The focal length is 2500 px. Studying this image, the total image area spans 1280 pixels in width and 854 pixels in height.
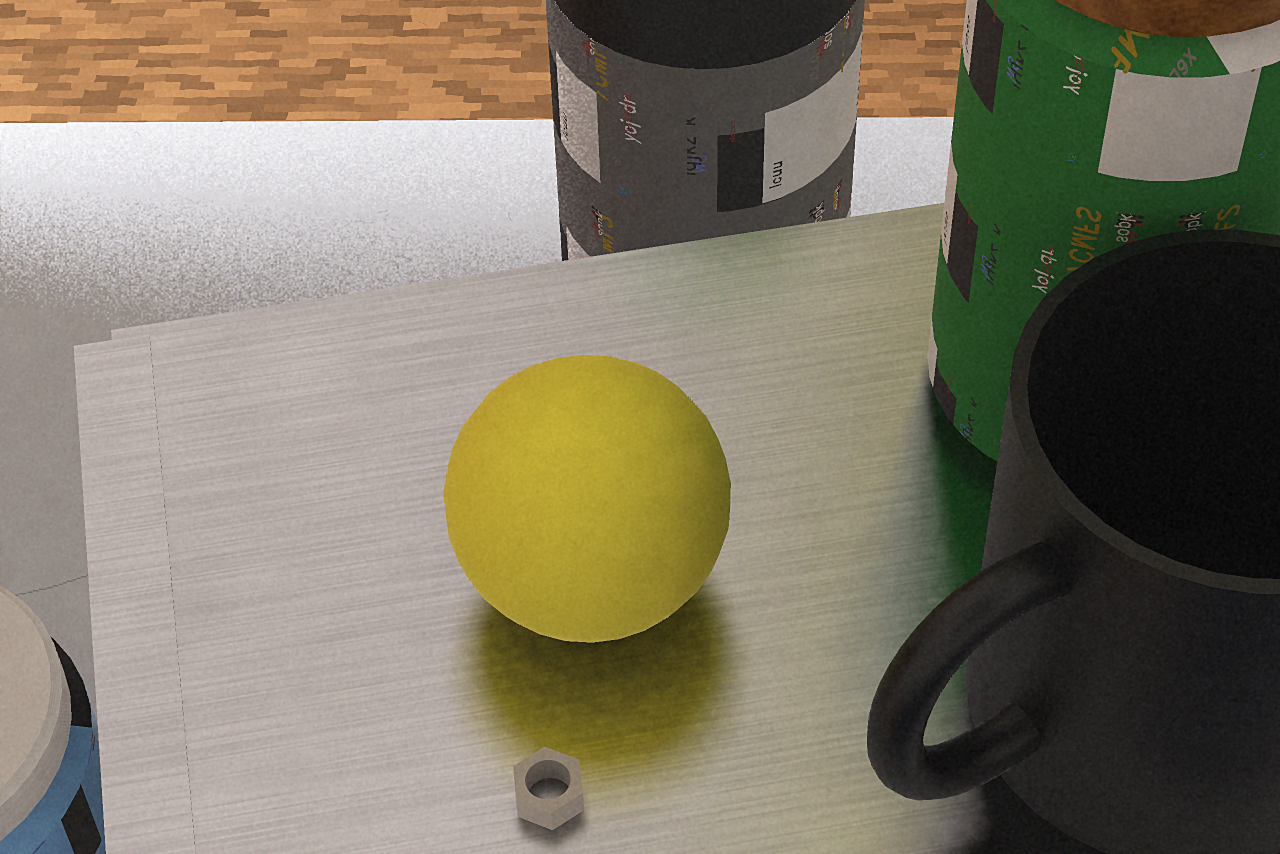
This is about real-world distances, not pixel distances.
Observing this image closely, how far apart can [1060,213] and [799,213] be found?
0.809ft

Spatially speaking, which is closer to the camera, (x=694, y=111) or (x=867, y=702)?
(x=867, y=702)

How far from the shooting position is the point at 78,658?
72.6 centimetres

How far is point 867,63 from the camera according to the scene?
1.85 metres

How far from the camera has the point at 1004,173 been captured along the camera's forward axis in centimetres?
46.7

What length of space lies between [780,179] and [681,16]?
0.07 m

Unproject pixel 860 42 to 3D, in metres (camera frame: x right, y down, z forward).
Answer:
(0.061, -0.106, 0.689)

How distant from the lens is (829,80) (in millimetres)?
675

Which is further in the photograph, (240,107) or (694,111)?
(240,107)

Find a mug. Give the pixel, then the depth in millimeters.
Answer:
[1114, 623], 421 millimeters

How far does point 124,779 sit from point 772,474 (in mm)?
149

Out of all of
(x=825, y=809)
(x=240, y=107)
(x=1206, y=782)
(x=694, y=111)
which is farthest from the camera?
(x=240, y=107)

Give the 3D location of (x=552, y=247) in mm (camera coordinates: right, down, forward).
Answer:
(-29, -59, 824)

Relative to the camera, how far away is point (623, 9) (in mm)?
643

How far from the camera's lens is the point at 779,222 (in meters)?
0.70

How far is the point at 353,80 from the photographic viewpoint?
1.84 meters

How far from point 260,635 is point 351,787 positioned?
0.137ft

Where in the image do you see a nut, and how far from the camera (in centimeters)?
(545, 769), 48.4 centimeters

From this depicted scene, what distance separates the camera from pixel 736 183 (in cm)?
68.6
